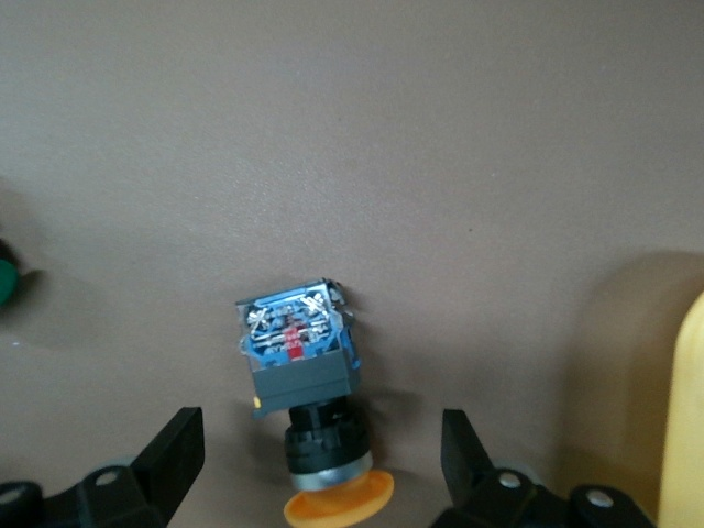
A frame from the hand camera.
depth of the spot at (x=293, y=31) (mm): 176
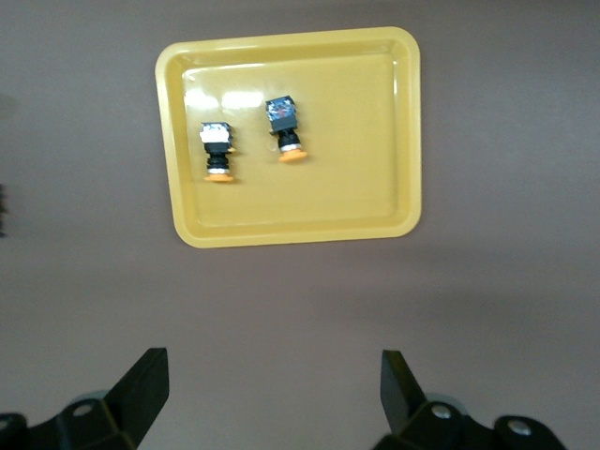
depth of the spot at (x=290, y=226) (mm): 515
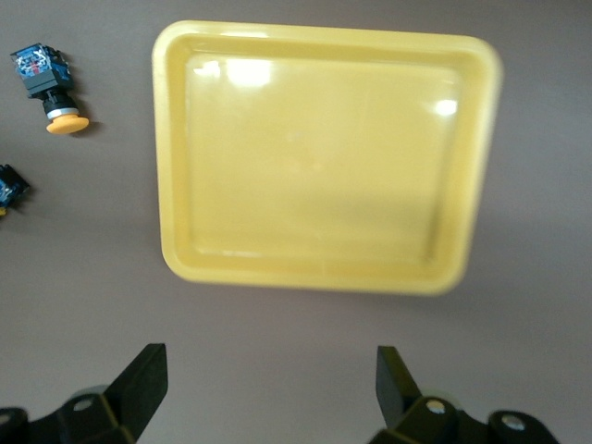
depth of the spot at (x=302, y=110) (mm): 378
